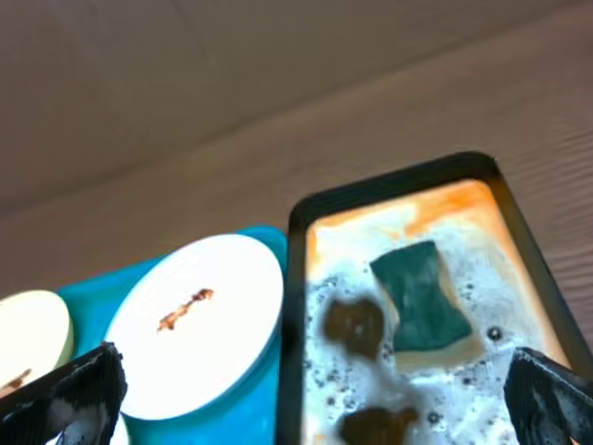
(1) Pulling the small round white plate @ (185,362) to centre it in the picture: is the trailing edge its right or left side?
Solution: Left
(2) Sweeping left in the camera image, does the gripper travel toward or away from the dark green sponge?
Solution: Away from
